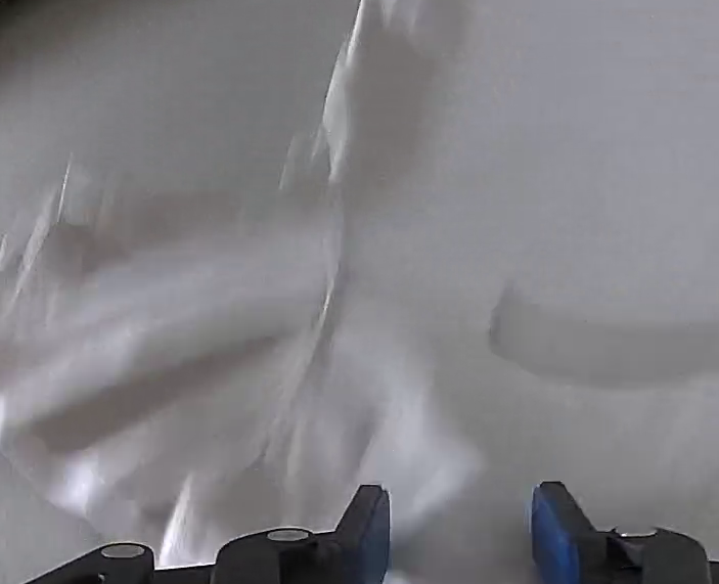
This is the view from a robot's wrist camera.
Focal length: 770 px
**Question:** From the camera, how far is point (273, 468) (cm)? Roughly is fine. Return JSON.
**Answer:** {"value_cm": 19}

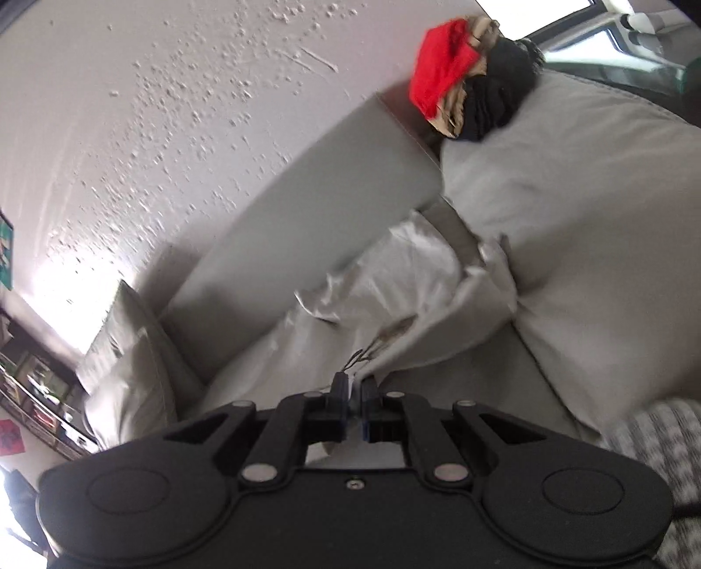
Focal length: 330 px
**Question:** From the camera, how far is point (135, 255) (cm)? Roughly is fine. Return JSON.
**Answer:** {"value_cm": 89}

